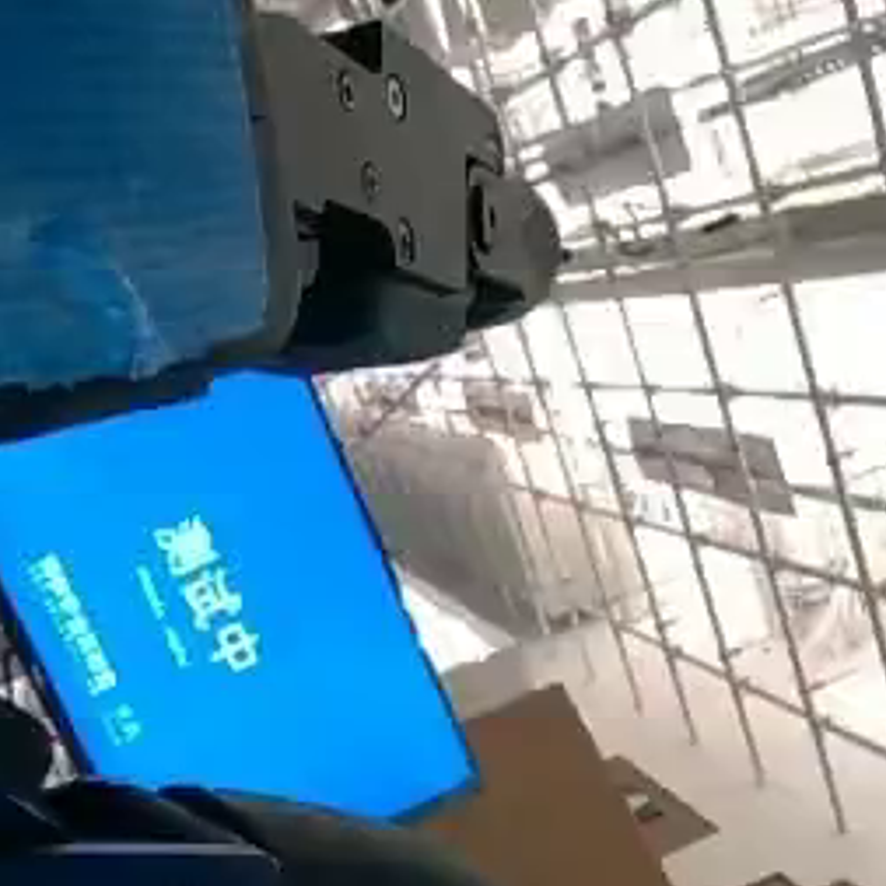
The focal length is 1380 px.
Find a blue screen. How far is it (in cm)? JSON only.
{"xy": [211, 611], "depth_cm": 124.0}
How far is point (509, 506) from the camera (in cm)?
570.0
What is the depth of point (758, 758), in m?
4.83
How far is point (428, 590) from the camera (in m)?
5.70
